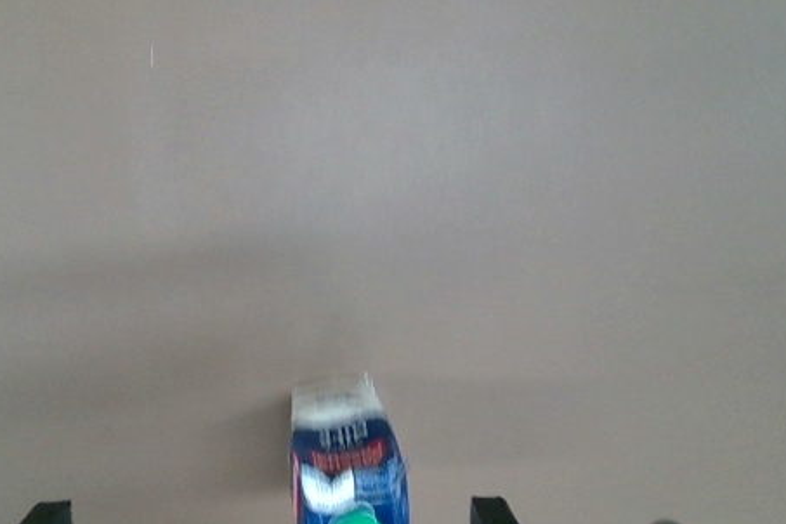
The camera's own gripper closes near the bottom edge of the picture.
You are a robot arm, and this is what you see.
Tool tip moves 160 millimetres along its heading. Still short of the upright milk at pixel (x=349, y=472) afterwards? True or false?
True.
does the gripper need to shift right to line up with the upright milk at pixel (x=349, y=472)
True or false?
True.
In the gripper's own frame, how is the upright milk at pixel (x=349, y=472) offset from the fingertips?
34 millimetres to the right, 101 millimetres down and 249 millimetres forward.
